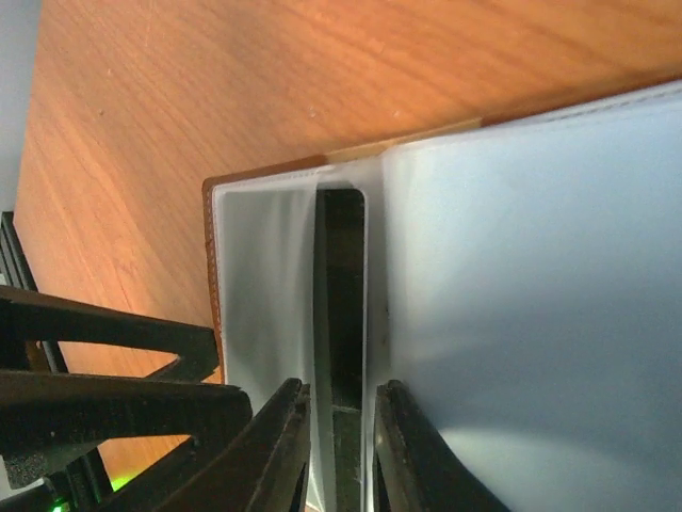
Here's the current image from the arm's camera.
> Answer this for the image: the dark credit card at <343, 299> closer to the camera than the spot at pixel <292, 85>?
yes
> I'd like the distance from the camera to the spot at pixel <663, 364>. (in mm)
Its depth is about 62 millimetres.
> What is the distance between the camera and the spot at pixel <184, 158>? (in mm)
Approximately 168 millimetres.
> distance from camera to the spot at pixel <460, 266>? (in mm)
Its depth is about 79 millimetres.
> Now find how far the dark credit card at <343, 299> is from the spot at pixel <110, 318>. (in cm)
Straight line: 8.8 centimetres.
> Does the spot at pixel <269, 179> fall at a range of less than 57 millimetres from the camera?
no
